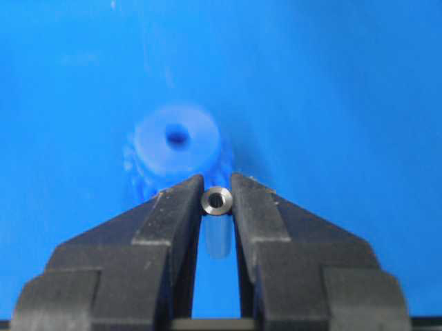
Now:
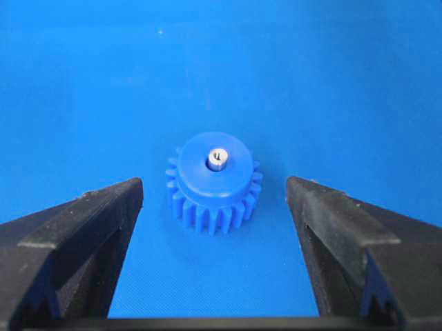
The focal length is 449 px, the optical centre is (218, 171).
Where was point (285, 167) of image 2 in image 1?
[257, 145]
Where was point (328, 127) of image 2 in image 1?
[301, 101]
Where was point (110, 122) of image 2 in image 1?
[64, 106]
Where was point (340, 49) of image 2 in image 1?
[311, 21]
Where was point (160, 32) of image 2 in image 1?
[118, 10]
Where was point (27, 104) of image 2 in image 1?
out of view
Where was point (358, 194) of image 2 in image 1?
[336, 169]
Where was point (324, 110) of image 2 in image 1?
[297, 84]
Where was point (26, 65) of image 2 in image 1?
out of view
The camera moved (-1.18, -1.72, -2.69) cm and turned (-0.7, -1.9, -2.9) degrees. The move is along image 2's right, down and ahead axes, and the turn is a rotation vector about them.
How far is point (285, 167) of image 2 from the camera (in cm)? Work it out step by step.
Same point in image 1: (257, 145)
Lens distortion: small
Corrected for the turn = (257, 145) rotated by (0.7, 1.9, 2.9) degrees = (273, 142)
Parallax in y = 142 − 167 = -25 px
Pixels from centre = 142 − 171 = -29 px
Depth = (focal length × move down − pixels from centre × move ahead) ÷ parallax = (449 × (-1.72) − (-29) × (-2.69)) ÷ (-25) = (-772.28 − 78.01) ÷ (-25) = -850.29 ÷ (-25) = 34.0 cm
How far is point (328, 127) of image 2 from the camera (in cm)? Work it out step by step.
Same point in image 1: (301, 101)
Lens distortion: small
Corrected for the turn = (301, 101) rotated by (0.7, 1.9, 2.9) degrees = (320, 100)
Parallax in y = 100 − 127 = -27 px
Pixels from centre = 100 − 171 = -71 px
Depth = (focal length × move down − pixels from centre × move ahead) ÷ parallax = (449 × (-1.72) − (-71) × (-2.69)) ÷ (-27) = (-772.28 − 190.99) ÷ (-27) = -963.27 ÷ (-27) = 35.7 cm
